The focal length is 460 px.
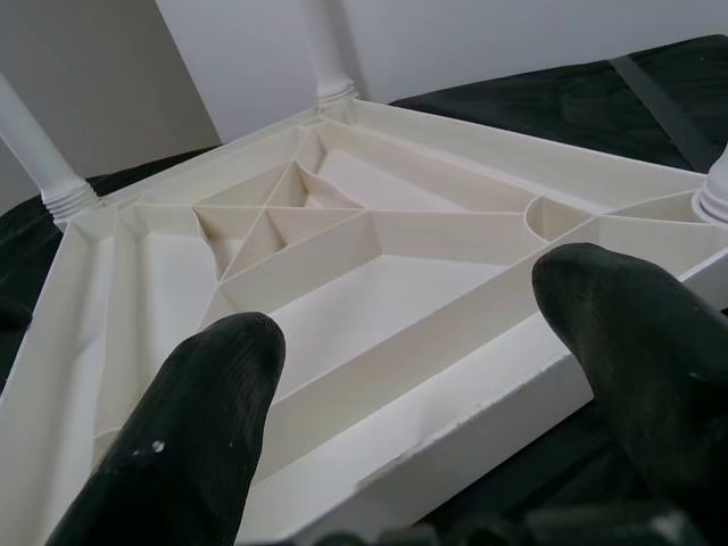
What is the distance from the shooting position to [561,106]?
449mm

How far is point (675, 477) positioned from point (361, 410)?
0.138 m

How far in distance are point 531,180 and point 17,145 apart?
1.647 ft

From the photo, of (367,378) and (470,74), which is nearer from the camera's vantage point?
(367,378)

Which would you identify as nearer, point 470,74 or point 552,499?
point 552,499

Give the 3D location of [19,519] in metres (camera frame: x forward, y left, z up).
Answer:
(0.180, 0.134, -0.098)

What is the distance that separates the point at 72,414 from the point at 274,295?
121 millimetres

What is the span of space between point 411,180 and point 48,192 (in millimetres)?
393

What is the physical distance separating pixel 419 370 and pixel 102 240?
406 millimetres

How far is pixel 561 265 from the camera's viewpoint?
0.091 metres

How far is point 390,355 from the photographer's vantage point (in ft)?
0.604

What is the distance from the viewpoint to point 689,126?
344 mm

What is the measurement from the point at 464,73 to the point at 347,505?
552 mm

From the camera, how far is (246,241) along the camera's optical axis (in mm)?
298

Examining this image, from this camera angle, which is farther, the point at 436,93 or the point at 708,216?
the point at 436,93

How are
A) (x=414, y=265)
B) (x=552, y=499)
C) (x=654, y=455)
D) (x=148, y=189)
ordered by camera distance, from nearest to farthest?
(x=654, y=455)
(x=552, y=499)
(x=414, y=265)
(x=148, y=189)

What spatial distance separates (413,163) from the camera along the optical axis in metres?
0.361

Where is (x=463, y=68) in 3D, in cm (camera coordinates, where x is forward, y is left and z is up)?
(56.9, -12.2, 24.6)

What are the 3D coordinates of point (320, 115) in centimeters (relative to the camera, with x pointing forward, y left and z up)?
(59.0, 5.7, 19.5)

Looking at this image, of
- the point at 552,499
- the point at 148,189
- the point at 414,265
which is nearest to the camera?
the point at 552,499

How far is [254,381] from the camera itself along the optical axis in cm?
8.3

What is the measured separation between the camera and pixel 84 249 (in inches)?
17.50

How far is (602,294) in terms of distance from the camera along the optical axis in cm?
7.8
